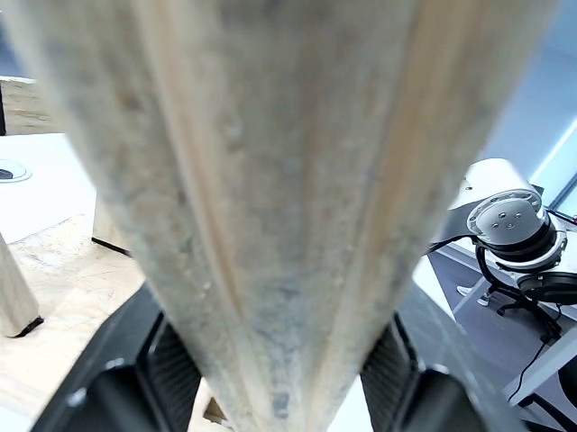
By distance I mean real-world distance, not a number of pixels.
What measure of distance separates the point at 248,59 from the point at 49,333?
9.16 inches

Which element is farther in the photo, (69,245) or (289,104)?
(69,245)

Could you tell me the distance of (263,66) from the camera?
33 mm

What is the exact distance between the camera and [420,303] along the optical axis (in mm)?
63

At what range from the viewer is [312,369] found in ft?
0.214

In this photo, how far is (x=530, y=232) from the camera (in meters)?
0.256

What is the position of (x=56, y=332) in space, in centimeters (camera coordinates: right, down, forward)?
(-15.7, 6.9, 18.3)

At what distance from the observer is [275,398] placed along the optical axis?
7.1 cm

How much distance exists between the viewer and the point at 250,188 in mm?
41

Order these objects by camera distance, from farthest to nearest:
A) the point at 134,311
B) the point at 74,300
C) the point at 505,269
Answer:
the point at 505,269
the point at 74,300
the point at 134,311

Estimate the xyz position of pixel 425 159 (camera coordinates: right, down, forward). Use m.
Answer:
(0.020, -0.011, 0.041)

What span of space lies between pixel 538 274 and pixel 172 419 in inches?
13.95

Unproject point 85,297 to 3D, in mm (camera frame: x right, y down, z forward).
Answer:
(-162, 53, 217)

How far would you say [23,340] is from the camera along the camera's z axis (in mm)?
170

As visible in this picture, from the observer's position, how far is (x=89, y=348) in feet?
0.186

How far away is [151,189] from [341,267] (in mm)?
35

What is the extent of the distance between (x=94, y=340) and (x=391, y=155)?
6.8cm

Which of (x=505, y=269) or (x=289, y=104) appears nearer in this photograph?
(x=289, y=104)

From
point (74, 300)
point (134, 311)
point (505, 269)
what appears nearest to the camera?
point (134, 311)

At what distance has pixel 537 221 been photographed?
9.87 inches

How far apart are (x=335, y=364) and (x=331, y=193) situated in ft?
0.146

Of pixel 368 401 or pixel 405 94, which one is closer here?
pixel 405 94

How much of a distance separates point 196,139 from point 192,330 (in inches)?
1.65
